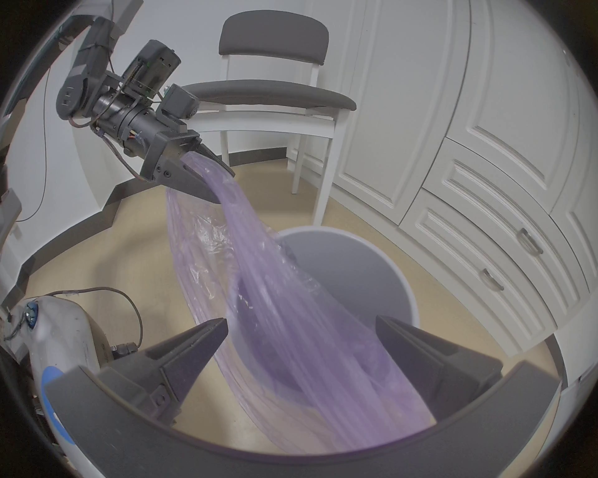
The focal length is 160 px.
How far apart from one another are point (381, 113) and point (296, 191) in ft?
1.676

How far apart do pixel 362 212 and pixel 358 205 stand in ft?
0.118

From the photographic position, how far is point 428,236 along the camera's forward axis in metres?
0.491

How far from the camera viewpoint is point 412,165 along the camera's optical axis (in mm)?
450

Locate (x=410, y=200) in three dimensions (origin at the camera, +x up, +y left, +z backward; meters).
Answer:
(0.139, -0.402, -0.505)

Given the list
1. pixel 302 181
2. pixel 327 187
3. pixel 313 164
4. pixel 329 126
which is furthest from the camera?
pixel 302 181

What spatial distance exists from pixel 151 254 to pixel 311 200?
71.8cm

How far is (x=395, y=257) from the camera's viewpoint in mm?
572

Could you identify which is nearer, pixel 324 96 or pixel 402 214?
pixel 324 96

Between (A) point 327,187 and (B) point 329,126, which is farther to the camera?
(A) point 327,187

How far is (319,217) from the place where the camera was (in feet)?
1.532

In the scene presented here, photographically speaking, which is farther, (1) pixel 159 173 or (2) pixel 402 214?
(2) pixel 402 214

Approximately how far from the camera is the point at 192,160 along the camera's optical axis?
0.487 ft

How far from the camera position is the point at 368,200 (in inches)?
25.65

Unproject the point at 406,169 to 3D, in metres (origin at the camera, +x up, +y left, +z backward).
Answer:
(0.245, -0.376, -0.472)

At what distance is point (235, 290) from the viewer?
15.2cm

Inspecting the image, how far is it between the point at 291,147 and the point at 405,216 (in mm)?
757

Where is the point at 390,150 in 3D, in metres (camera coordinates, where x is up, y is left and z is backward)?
(0.321, -0.332, -0.489)

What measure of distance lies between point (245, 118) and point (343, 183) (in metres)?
0.563

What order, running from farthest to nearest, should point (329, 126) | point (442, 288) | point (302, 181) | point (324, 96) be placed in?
point (302, 181) > point (442, 288) > point (329, 126) > point (324, 96)

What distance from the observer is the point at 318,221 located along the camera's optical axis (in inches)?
18.79

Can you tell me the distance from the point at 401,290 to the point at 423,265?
1.633ft

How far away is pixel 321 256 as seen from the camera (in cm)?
28.1
